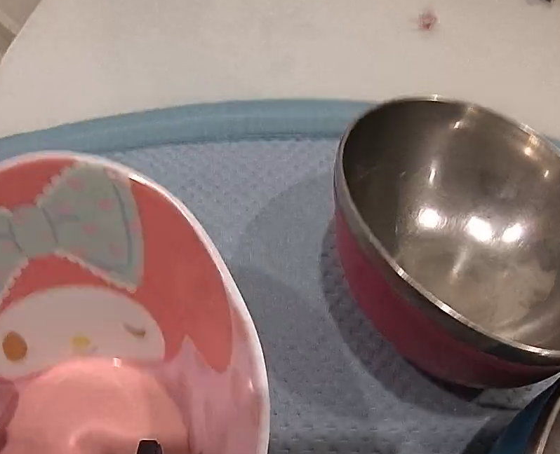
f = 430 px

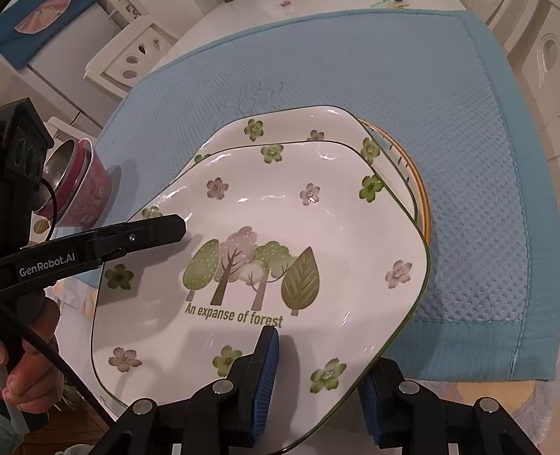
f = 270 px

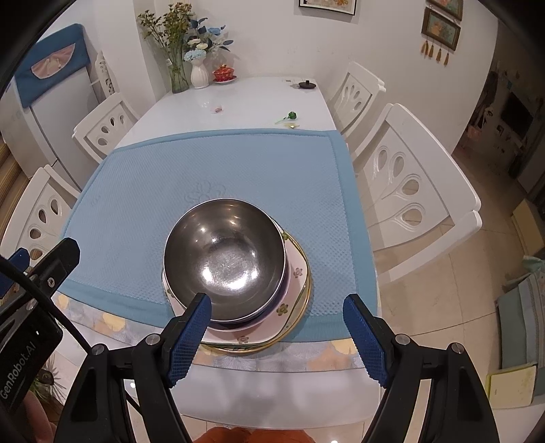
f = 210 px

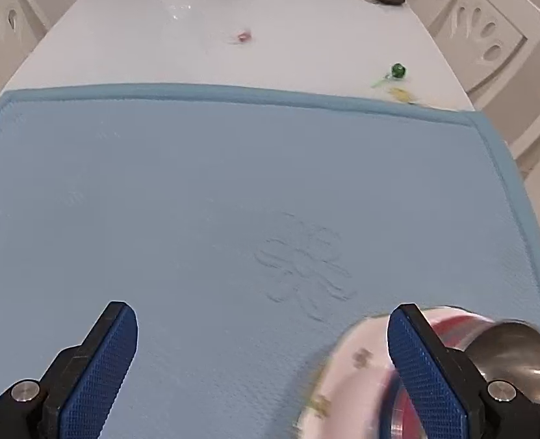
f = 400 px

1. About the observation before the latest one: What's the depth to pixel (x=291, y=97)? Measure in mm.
Along the camera's viewing axis, pixel (x=291, y=97) is 669 millimetres out.
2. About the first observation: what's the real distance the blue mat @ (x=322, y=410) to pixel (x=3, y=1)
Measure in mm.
Going straight from the blue mat @ (x=322, y=410) to pixel (x=3, y=1) covers 633 millimetres.
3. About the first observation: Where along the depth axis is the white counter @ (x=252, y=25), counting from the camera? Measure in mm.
The white counter @ (x=252, y=25) sits 341 millimetres from the camera.
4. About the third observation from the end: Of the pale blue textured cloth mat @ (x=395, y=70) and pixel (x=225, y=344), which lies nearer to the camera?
The nearer to the camera, of the pale blue textured cloth mat @ (x=395, y=70) and pixel (x=225, y=344), is pixel (x=225, y=344).
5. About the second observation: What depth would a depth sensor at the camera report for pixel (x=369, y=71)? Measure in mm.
Pixel (x=369, y=71) appears at a camera distance of 241 millimetres.
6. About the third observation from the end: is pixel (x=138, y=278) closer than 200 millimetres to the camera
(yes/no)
Yes
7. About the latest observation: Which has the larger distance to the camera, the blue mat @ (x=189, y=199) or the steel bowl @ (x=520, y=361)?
Of the blue mat @ (x=189, y=199) and the steel bowl @ (x=520, y=361), the one with the larger depth is the blue mat.
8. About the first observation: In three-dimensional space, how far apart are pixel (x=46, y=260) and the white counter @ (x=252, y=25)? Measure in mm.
The distance of pixel (x=46, y=260) from the white counter @ (x=252, y=25) is about 285 millimetres.
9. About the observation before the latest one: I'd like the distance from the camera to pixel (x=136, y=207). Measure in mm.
Pixel (x=136, y=207) sits 385 millimetres from the camera.
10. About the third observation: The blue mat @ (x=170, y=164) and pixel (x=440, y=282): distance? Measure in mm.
Taking depth into account, the blue mat @ (x=170, y=164) and pixel (x=440, y=282) are 1564 millimetres apart.
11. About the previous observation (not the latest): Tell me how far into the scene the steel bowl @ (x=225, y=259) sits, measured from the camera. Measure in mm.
The z-distance from the camera to the steel bowl @ (x=225, y=259) is 211 millimetres.
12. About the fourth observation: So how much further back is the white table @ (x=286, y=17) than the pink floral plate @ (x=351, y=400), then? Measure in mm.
Compared with the pink floral plate @ (x=351, y=400), the white table @ (x=286, y=17) is farther from the lens by 437 millimetres.
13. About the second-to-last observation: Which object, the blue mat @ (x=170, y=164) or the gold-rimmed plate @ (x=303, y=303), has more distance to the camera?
From the camera's viewpoint, the farther of the blue mat @ (x=170, y=164) and the gold-rimmed plate @ (x=303, y=303) is the blue mat.
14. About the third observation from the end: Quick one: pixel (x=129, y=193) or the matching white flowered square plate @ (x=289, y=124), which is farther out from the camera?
For the matching white flowered square plate @ (x=289, y=124) versus pixel (x=129, y=193), the deeper object is pixel (x=129, y=193).
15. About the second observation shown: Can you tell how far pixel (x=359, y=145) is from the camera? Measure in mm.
The camera depth at pixel (x=359, y=145) is 153 millimetres.
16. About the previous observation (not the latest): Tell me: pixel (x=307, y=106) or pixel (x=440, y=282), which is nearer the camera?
Of pixel (x=307, y=106) and pixel (x=440, y=282), the lower depth value goes to pixel (x=307, y=106).
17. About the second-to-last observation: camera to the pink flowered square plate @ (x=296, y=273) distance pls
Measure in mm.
Relative to the camera, the pink flowered square plate @ (x=296, y=273) sits at a depth of 264 millimetres.
